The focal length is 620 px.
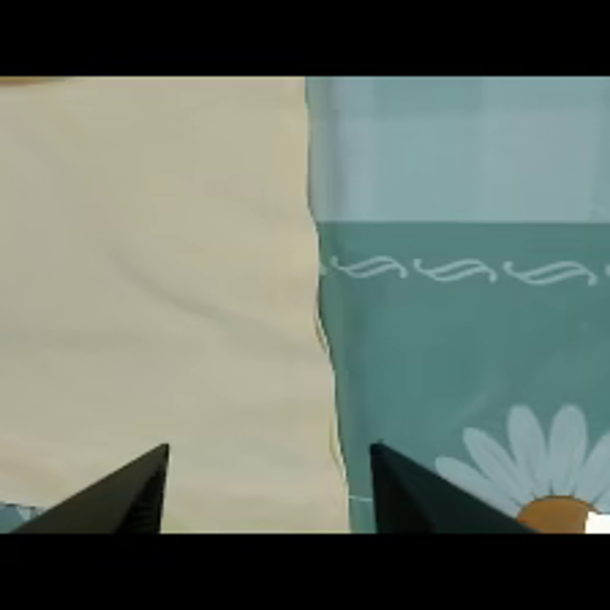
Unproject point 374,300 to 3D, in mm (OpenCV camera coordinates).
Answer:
(49, -17, 281)

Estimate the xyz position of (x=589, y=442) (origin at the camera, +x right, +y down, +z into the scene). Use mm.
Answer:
(139, 44, 267)

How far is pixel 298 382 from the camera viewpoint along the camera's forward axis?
311 millimetres

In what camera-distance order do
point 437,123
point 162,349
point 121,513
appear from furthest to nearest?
point 162,349, point 437,123, point 121,513

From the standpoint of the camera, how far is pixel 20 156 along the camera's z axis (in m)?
0.32

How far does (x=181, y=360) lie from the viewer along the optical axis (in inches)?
13.18

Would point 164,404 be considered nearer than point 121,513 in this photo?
No

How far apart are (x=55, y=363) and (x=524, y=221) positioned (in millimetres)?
262

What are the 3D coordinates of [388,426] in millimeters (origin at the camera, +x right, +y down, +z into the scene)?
(59, 42, 300)

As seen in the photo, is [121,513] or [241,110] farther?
[241,110]

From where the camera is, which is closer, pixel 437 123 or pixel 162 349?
pixel 437 123

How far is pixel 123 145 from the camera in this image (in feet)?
0.98

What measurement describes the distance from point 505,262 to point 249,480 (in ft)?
0.57

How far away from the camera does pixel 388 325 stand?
28.3cm

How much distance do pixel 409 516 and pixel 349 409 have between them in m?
0.15

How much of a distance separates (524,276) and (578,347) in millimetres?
37

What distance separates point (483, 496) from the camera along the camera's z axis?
0.29m

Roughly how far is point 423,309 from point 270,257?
0.242 ft

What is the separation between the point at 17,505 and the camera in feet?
1.32

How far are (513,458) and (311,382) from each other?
98 mm

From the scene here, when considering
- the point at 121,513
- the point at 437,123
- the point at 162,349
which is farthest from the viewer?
the point at 162,349

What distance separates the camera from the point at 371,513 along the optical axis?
0.32 meters

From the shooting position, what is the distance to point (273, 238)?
0.946ft
